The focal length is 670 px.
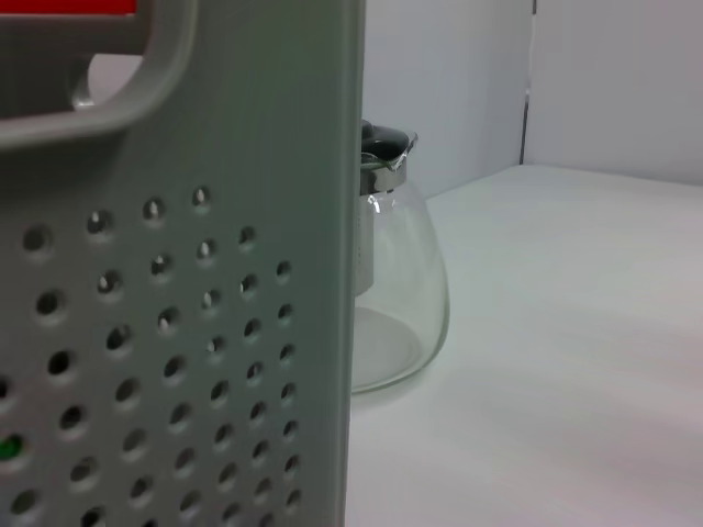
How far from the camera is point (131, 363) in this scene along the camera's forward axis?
0.382ft

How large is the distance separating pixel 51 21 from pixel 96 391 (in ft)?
0.699

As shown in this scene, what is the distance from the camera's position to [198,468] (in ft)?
0.446

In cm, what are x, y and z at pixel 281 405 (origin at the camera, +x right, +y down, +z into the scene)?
(-1.5, 3.2, 15.5)

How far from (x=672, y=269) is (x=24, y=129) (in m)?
0.472

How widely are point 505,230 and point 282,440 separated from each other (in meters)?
0.436

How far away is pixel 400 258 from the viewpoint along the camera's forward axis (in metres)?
0.315

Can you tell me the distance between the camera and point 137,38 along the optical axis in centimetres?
24.5

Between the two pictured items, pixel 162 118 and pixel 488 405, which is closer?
pixel 162 118

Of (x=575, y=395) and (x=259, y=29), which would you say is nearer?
(x=259, y=29)

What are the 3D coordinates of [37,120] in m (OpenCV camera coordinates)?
(-0.040, -0.019, 0.089)

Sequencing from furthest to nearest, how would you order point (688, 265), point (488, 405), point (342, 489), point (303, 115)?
point (688, 265) → point (488, 405) → point (342, 489) → point (303, 115)

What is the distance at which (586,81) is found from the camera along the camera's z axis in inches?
28.42

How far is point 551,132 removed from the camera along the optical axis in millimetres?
760

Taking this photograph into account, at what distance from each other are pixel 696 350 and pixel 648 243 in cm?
18.3

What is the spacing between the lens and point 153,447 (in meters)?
0.125

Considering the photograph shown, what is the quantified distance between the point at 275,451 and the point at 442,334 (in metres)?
0.202

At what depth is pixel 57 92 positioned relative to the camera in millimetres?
282

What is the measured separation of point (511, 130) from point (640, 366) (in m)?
0.452

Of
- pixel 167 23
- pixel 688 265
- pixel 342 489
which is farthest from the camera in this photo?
pixel 688 265

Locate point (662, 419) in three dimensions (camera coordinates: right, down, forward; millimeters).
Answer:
(142, 68, 302)

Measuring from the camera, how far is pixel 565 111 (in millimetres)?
745
